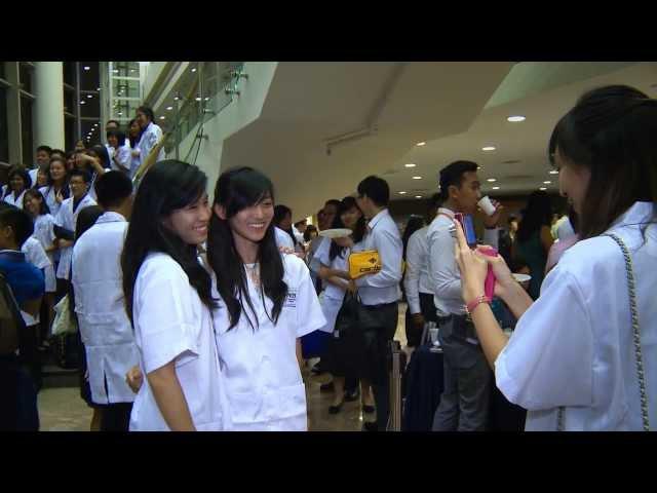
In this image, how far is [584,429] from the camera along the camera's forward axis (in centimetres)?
104

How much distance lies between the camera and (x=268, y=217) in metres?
1.78

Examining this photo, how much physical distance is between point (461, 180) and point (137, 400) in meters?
2.08

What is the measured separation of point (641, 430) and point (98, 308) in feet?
8.65

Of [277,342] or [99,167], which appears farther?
[99,167]

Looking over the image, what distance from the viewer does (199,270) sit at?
163cm

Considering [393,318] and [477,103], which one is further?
[477,103]

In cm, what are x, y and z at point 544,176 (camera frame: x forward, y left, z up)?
(1430, -573, 186)

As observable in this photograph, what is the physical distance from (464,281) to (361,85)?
4.66 m

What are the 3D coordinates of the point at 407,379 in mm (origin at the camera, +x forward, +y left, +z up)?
(3238, -471, -798)

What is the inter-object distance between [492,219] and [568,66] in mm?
3195

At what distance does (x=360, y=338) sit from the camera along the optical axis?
3900 millimetres

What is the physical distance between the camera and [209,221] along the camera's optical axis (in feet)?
5.90

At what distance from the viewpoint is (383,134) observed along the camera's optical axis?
22.3ft

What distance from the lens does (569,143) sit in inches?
42.9

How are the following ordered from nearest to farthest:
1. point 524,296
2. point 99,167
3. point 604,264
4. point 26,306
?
point 604,264 → point 524,296 → point 26,306 → point 99,167

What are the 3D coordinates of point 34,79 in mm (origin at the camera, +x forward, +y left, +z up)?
(11938, 6505, 3690)

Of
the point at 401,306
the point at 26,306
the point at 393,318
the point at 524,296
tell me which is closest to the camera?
the point at 524,296

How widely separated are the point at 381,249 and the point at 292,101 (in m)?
2.43

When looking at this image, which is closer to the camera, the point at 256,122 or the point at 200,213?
the point at 200,213

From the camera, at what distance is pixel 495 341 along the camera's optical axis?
1247 mm

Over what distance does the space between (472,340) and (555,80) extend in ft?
12.5

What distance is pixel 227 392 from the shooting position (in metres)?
1.62
